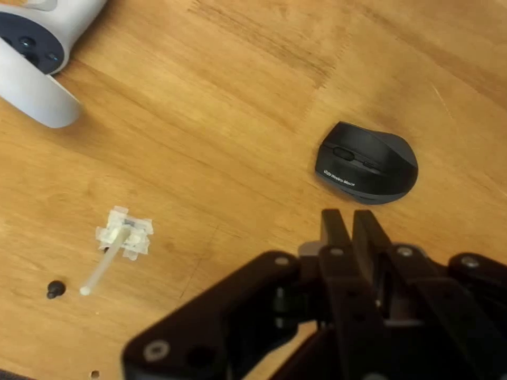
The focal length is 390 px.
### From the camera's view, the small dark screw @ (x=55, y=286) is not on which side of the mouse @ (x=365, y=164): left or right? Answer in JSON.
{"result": "right"}

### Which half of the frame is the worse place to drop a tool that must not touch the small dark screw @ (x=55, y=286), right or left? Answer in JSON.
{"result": "left"}

